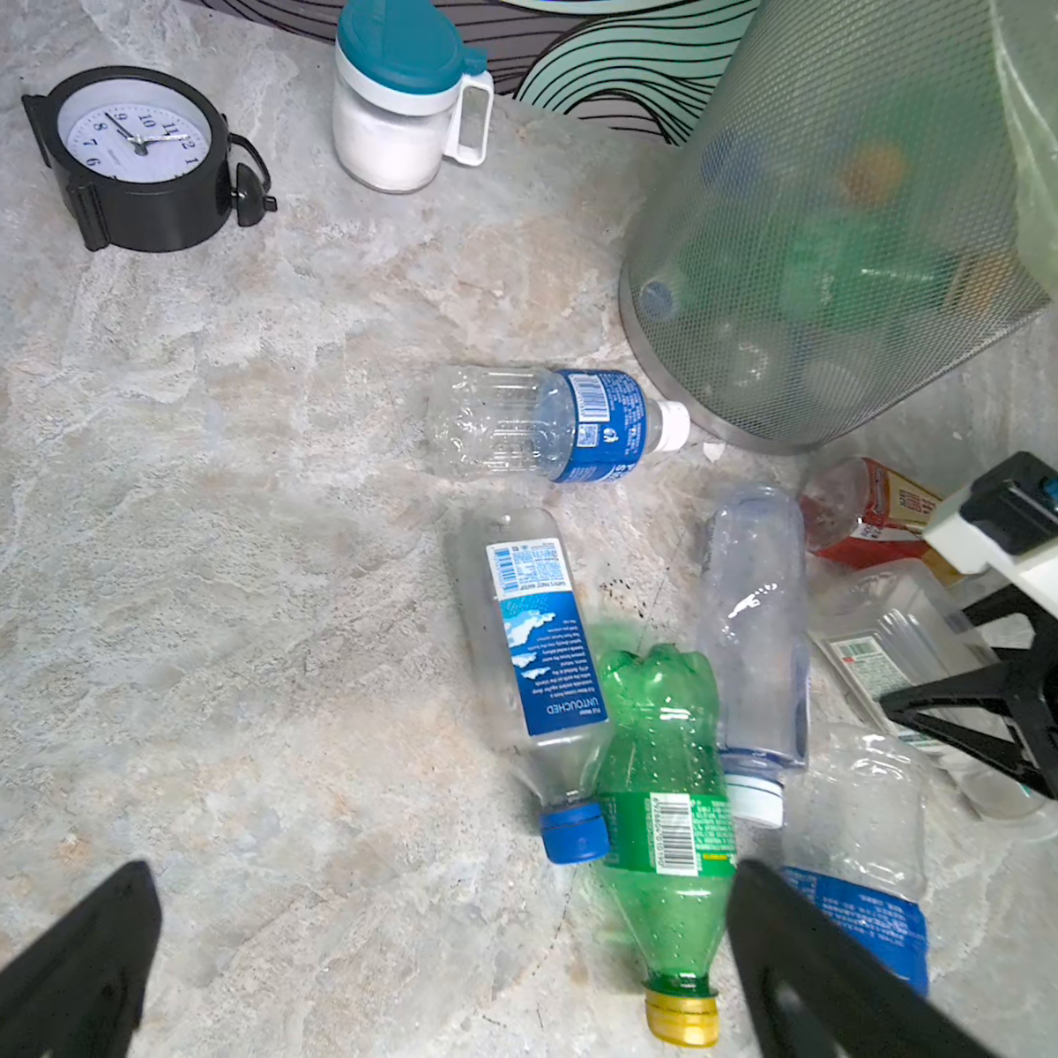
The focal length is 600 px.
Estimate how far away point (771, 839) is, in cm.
33.3
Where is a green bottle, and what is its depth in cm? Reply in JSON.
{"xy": [659, 780], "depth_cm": 27.6}
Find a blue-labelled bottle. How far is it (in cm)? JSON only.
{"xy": [535, 674], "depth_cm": 28.1}
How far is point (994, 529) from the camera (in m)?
0.27
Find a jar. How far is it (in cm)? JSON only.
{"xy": [412, 75], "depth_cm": 37.7}
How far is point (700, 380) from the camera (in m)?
0.41
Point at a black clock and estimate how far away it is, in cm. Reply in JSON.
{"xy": [130, 134], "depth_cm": 36.5}
